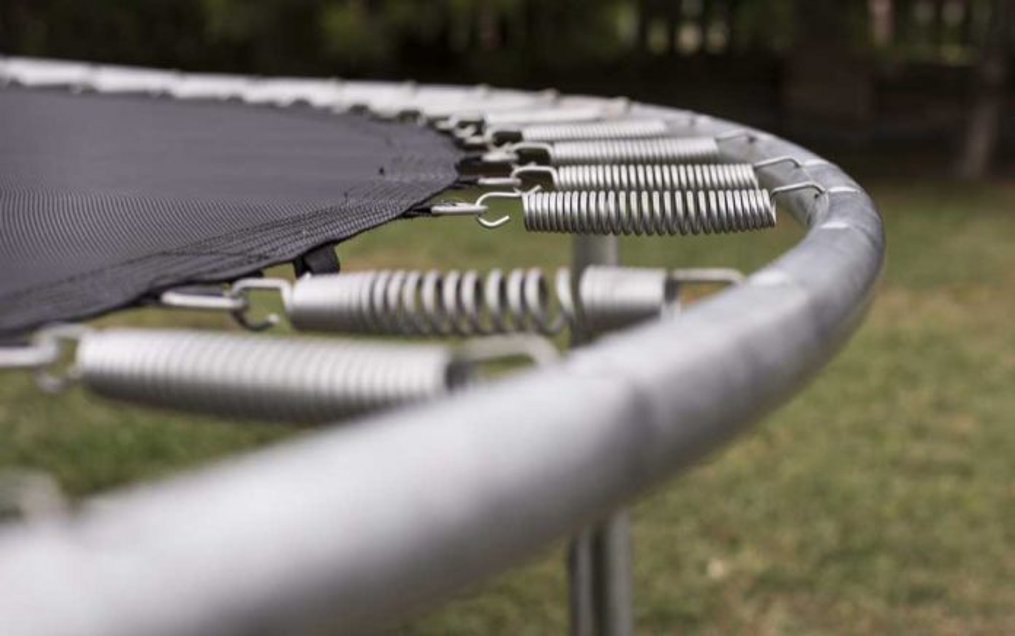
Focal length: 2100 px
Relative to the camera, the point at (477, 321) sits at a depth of 26.8 inches.
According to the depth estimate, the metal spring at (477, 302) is 26.9 inches from the camera.
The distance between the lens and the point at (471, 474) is 18.6 inches.
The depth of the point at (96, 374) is 23.5 inches.
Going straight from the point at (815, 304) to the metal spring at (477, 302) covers 5.1 inches.
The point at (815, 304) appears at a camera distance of 23.5 inches.
